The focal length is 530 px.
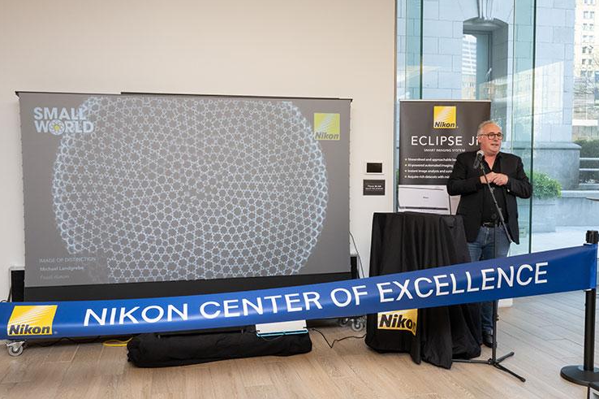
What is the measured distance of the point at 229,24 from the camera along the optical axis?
432 centimetres

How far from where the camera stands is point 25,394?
3041 millimetres

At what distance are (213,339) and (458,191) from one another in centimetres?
206

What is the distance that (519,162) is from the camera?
4.01m

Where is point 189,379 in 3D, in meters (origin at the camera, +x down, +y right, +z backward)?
(1.10, -0.67, -3.25)

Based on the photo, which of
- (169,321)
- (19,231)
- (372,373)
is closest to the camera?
(169,321)

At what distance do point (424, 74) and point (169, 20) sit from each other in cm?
246

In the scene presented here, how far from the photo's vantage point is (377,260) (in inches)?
149

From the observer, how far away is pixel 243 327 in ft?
12.7

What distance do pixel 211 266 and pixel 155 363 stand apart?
922 millimetres

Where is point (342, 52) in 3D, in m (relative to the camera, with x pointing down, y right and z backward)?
(-1.25, 0.37, -4.56)

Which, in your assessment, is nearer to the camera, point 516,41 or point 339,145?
point 339,145

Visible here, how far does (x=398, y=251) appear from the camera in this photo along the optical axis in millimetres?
3673

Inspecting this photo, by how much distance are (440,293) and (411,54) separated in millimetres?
2832

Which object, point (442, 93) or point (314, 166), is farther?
point (442, 93)

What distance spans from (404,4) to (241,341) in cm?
342

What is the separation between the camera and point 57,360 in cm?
365

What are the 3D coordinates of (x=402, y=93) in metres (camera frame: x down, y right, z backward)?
(-1.00, 0.97, -5.03)

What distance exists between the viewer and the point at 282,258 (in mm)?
4291

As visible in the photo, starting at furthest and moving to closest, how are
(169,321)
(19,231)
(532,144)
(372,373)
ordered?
(532,144) → (19,231) → (372,373) → (169,321)

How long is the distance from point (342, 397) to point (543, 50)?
440 cm

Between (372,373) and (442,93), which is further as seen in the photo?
(442,93)

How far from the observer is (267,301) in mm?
2873
